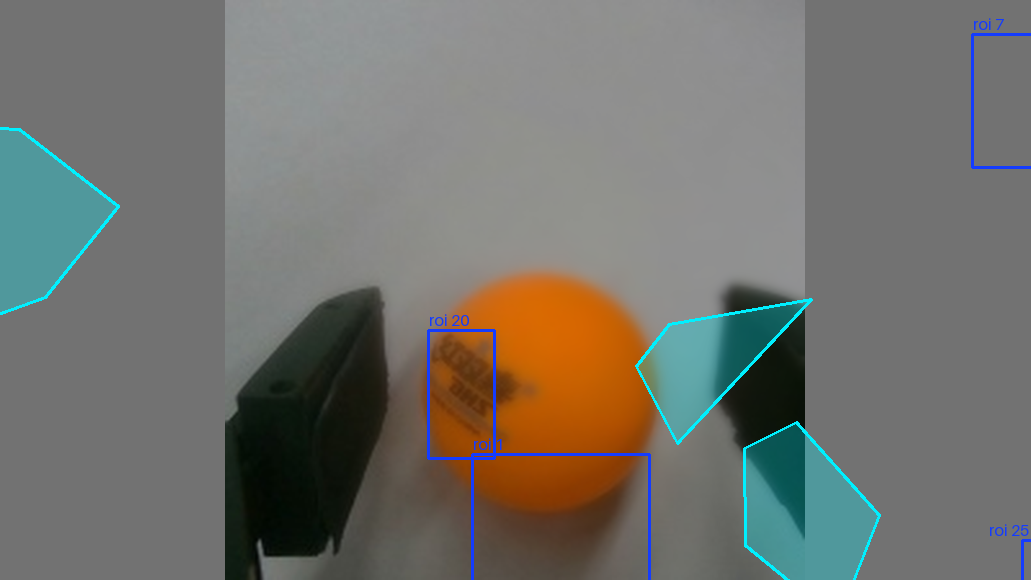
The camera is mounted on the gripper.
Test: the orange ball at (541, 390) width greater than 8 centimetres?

no

